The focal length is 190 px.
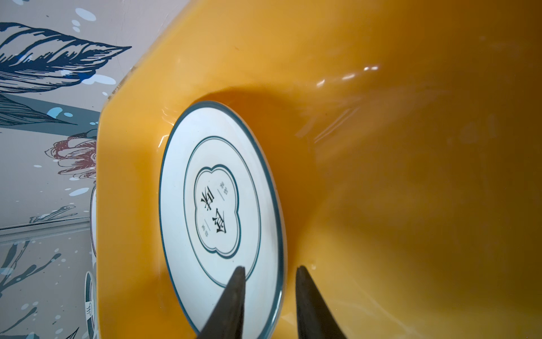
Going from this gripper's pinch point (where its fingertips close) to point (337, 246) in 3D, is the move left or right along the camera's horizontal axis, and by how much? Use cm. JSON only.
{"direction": "right", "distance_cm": 4.0}

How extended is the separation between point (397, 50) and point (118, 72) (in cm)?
33.6

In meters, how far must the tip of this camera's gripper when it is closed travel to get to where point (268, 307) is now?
0.03

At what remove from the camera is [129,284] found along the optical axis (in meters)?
0.23

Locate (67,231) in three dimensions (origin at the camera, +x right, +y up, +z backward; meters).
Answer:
(-0.728, -0.219, -0.682)

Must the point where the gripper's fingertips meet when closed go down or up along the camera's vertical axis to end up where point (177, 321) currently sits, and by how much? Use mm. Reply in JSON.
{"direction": "down", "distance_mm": 115}

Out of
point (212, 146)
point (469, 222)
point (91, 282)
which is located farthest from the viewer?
point (91, 282)

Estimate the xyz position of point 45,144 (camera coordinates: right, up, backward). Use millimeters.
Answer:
(-411, 38, -348)

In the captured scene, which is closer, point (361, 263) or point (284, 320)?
point (361, 263)

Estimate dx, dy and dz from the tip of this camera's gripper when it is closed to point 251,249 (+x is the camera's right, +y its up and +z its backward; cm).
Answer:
(-1.2, -0.2, -3.3)

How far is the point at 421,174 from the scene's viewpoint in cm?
8.5

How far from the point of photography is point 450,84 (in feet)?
0.25

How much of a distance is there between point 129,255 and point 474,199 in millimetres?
315

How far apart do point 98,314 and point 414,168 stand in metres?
0.32

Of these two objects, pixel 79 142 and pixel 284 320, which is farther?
pixel 79 142

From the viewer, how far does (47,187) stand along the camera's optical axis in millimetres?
465

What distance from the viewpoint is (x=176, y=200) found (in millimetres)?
204

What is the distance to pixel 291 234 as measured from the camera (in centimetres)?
13.0

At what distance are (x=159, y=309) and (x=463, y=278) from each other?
0.29 meters

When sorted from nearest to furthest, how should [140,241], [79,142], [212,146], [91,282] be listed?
1. [212,146]
2. [140,241]
3. [79,142]
4. [91,282]

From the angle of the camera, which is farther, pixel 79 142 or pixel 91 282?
pixel 91 282

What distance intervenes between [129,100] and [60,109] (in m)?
0.24

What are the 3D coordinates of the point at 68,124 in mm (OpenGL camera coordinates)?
(-344, 67, -323)

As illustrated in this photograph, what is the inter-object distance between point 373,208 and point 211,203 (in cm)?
12.2

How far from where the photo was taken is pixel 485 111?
7.1 cm

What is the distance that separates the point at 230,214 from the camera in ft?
0.47

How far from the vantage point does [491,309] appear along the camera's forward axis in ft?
0.23
